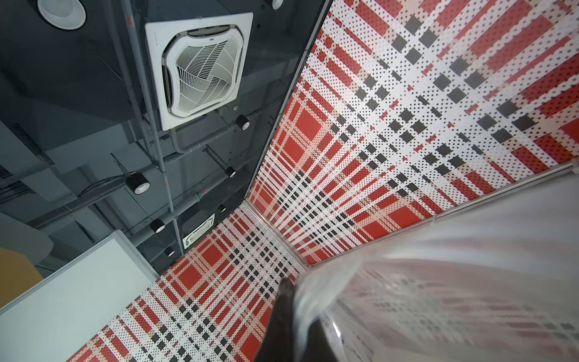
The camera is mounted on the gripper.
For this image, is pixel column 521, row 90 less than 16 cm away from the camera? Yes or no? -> no
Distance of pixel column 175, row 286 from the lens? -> Approximately 84.2 cm.
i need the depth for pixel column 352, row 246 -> Its depth is about 77.1 cm.
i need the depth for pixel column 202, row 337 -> The camera is 80.3 cm from pixel column 202, row 337.
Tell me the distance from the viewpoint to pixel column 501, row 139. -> Roughly 35.8 cm from the viewpoint.
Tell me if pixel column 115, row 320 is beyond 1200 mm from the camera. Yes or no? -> no
